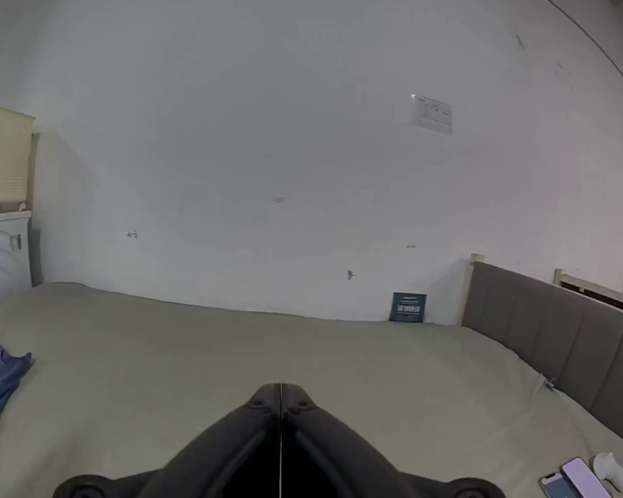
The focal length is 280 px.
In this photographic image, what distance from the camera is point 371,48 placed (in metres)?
1.074

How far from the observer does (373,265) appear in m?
1.204

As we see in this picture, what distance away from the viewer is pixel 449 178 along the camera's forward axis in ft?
3.920

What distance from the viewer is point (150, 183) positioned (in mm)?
1051

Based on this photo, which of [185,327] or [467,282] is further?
[467,282]

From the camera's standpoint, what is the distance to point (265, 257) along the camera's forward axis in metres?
1.147

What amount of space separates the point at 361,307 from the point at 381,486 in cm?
121.1

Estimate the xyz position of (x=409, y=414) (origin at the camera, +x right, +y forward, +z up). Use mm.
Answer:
(232, 539, -371)

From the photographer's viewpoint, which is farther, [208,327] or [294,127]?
[294,127]

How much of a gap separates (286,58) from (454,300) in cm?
137.4

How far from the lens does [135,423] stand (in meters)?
0.377

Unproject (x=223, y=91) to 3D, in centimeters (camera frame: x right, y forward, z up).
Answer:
(-36.0, 103.5, 68.4)

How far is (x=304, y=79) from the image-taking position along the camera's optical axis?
3.501 feet

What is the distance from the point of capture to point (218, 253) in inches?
44.20

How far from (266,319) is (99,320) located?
2.034ft

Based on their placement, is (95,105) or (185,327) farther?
(95,105)

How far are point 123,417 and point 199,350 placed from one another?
0.336 m

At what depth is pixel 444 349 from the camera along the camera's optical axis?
0.898 meters

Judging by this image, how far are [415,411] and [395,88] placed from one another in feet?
4.106

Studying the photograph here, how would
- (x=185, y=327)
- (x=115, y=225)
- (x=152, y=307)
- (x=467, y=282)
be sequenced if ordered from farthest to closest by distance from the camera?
(x=467, y=282)
(x=115, y=225)
(x=152, y=307)
(x=185, y=327)

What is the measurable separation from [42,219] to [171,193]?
806 millimetres

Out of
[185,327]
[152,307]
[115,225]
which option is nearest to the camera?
[185,327]

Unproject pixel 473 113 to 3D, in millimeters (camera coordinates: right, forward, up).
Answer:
(837, 1169, 690)
